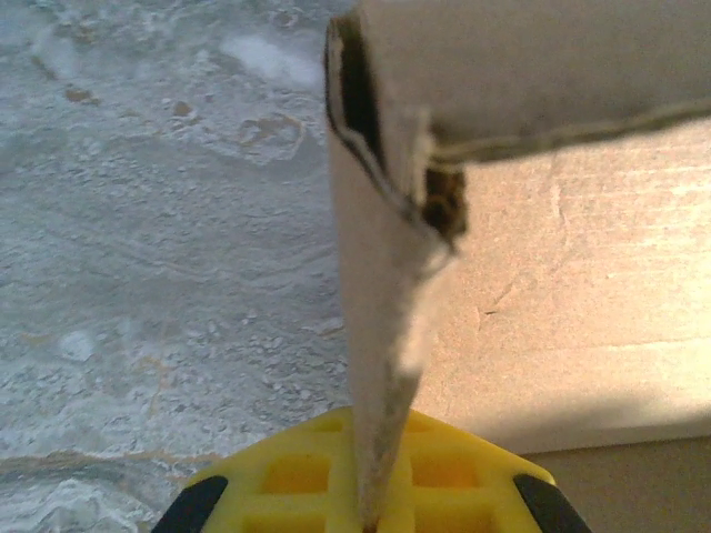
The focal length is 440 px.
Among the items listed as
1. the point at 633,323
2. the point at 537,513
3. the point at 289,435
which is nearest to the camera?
the point at 537,513

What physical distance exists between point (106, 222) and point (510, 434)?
0.150 meters

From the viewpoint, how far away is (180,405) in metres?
0.144

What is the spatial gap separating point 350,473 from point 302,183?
0.335 ft

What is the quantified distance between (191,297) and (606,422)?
142 millimetres

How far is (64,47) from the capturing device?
0.142 meters

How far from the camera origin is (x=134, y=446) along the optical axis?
144 mm

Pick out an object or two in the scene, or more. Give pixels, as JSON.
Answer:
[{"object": "back wall", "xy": [533, 67]}]

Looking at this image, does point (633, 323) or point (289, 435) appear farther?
point (633, 323)

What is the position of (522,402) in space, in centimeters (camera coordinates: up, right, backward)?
(-4.3, 5.2, -13.9)

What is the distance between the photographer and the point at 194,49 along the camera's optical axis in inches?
5.65

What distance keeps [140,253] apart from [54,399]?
0.056 m

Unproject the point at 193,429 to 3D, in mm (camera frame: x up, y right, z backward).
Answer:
(-54, -56, -144)

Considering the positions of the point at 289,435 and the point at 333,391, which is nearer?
the point at 289,435

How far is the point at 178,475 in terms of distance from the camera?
0.144 metres

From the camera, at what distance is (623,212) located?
13.4cm

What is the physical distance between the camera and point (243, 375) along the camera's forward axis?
14.5 centimetres

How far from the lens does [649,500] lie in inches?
5.47
